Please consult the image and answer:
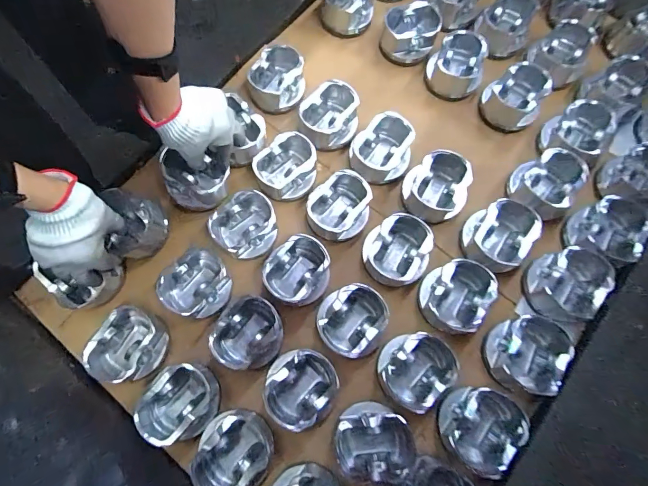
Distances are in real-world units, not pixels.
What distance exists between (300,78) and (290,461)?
0.577m

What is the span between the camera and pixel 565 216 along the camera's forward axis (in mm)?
592

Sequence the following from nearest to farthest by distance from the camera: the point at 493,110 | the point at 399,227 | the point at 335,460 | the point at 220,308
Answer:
the point at 335,460, the point at 220,308, the point at 399,227, the point at 493,110

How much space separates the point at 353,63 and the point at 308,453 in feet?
2.167

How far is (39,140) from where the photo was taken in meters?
0.501

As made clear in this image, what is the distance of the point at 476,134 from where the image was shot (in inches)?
25.79

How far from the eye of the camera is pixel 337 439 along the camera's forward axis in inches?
19.01

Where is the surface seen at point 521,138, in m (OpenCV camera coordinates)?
(0.339, -0.180, 0.654)

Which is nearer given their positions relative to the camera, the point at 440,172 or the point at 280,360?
the point at 280,360

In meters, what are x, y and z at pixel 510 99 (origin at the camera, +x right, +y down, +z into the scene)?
(0.306, -0.237, 0.626)

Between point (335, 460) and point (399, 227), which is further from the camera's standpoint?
point (399, 227)

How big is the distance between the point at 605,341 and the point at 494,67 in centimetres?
49.7

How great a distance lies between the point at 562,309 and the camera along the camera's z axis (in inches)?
19.61

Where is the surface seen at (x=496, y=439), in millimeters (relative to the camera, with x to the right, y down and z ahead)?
(207, 237, 456)

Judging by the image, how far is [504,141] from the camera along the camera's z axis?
653 millimetres

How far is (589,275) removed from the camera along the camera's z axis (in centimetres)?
54.1

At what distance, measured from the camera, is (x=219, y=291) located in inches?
20.27

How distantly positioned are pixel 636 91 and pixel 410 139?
15.33 inches

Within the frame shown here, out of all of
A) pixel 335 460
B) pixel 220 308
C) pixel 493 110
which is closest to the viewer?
pixel 335 460

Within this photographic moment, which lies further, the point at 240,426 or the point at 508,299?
the point at 508,299

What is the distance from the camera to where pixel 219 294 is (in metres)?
0.519

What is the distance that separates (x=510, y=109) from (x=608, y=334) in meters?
0.373

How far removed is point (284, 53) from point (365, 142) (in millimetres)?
220
